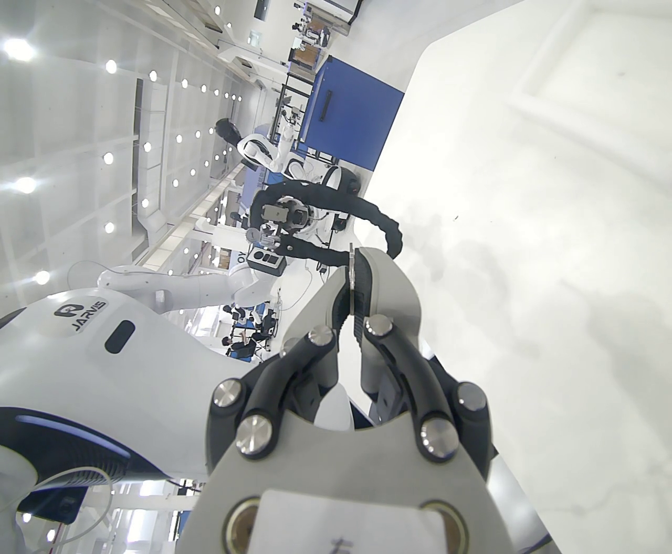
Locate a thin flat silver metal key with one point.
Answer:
(350, 265)

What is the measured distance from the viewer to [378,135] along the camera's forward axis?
1424 millimetres

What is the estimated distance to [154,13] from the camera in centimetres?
370.2

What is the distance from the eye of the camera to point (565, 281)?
0.265 metres

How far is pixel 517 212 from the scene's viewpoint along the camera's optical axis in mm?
339

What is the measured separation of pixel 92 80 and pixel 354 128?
422.7cm

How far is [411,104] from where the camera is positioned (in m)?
0.707

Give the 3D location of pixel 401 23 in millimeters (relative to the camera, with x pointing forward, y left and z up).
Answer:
(2745, -691, 2726)

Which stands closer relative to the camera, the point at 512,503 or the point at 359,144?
the point at 512,503

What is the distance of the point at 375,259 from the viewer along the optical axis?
10.8 centimetres

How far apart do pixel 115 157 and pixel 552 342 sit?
5.527 metres

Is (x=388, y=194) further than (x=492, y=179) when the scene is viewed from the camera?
Yes

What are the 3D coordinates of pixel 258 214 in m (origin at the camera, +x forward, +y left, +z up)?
(0.356, 0.116, 0.068)

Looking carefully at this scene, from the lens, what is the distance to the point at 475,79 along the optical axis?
47.3cm

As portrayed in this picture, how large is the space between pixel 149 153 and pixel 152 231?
5.028 feet

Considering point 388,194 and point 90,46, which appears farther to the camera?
point 90,46

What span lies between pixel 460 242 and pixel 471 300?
4.08 inches

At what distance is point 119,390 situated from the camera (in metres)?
0.325
